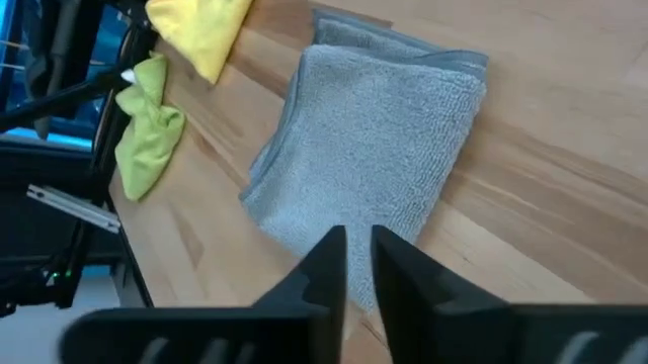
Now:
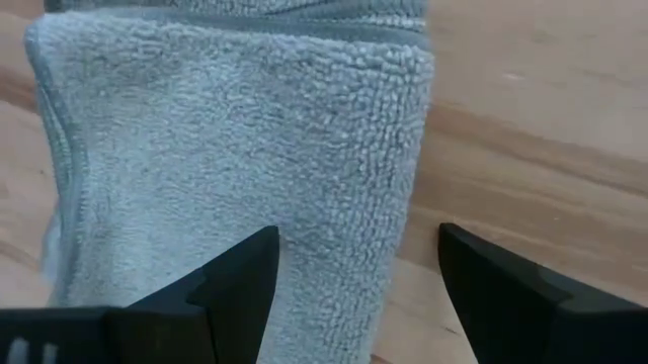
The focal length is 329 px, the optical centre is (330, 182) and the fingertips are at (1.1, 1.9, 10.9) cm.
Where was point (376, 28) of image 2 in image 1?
[456, 65]
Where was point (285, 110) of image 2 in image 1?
[403, 100]
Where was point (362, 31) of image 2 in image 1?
[450, 65]
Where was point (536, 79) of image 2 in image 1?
[545, 109]
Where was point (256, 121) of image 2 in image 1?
[389, 106]
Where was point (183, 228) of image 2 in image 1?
[331, 158]
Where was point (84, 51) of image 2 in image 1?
[323, 61]
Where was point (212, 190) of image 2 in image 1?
[354, 139]
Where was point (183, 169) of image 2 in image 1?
[344, 126]
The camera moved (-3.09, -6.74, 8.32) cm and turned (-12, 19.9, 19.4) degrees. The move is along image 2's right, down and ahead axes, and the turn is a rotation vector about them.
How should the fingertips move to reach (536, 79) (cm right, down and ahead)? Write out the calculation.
Same point in image 1: (545, 109)
Lens distortion: small
Corrected for the turn = (545, 109) rotated by (12, -19.9, -19.4) degrees = (376, 1)
Disparity in x = 376 - 536 = -160 px
Pixels from centre = 376 - 330 = 46 px
Depth = (focal length * move right - pixels from centre * move ahead) / disparity = (329 * (-3.09) - 46 * 8.32) / (-160) = (-1016.61 - 382.72) / (-160) = -1399.33 / (-160) = 8.7 cm
Right of the camera = (x - centre x) * depth / focal length = (536 - 330) * 8.7 / 329 = 5.4 cm
Down from the camera = (y - centre y) * depth / focal length = (79 - 182) * 8.7 / 329 = -2.7 cm
Offset = (right, down, depth) - fingertips = (5.4, -2.7, 8.7) - (1.1, 1.9, 10.9) = (4.3, -4.6, -2.2) cm
Between the fingers? no
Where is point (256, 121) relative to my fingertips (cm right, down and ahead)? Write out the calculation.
Same point in image 1: (389, 106)
Lens distortion: small
Corrected for the turn = (389, 106) rotated by (12, -19.9, -19.4) degrees = (231, 31)
Disparity in y = 31 - 121 = -90 px
Pixels from centre = 31 - 182 = -151 px
Depth = (focal length * move down - pixels from centre * move ahead) / disparity = (329 * (-6.74) - (-151) * 8.32) / (-90) = (-2217.46 - (-1256.32)) / (-90) = -961.14 / (-90) = 10.7 cm
Right of the camera = (x - centre x) * depth / focal length = (256 - 330) * 10.7 / 329 = -2.4 cm
Down from the camera = (y - centre y) * depth / focal length = (121 - 182) * 10.7 / 329 = -2.0 cm
Offset = (right, down, depth) - fingertips = (-2.4, -2.0, 10.7) - (1.1, 1.9, 10.9) = (-3.5, -3.9, -0.2) cm
Between the fingers? no
